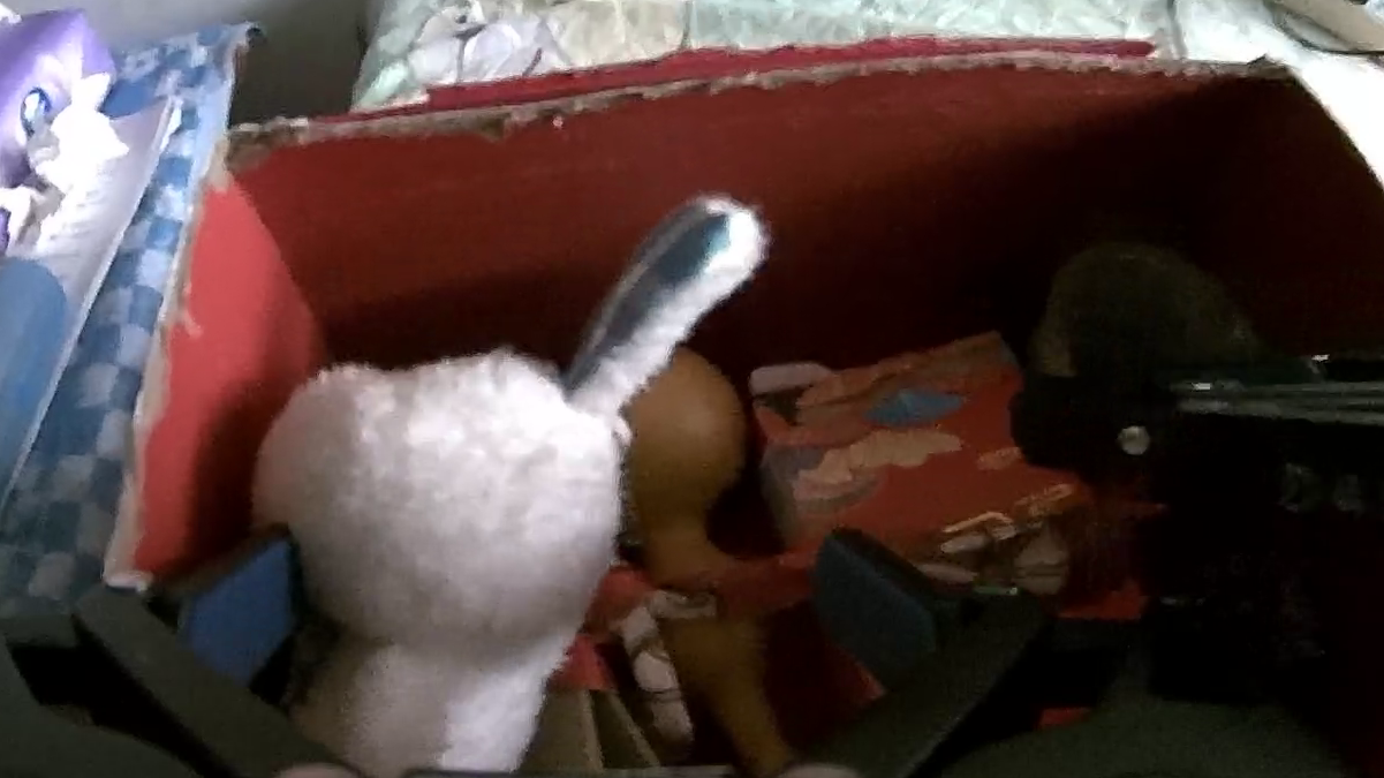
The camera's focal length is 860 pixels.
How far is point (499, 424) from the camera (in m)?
0.145
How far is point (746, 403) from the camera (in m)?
0.232
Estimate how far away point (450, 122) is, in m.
0.184
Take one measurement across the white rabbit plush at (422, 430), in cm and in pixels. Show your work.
True span ≈ 6.1 cm
Opposite edges: (314, 379), (618, 525)
Span in pixels = √((618 − 314)² + (525 − 379)²) = 337 px
